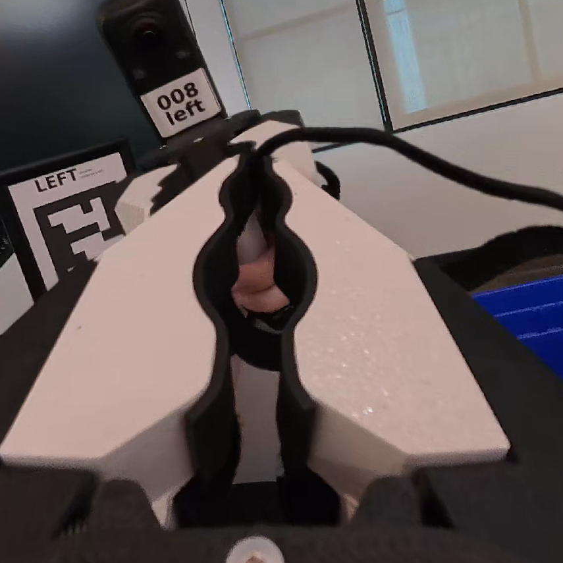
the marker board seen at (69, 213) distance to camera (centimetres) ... 85.7
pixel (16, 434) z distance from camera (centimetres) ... 6.9
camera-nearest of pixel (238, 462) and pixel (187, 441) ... pixel (187, 441)
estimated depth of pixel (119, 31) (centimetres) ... 25.3
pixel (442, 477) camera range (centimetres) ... 6.7
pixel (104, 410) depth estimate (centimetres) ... 7.2
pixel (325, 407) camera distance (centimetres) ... 7.3
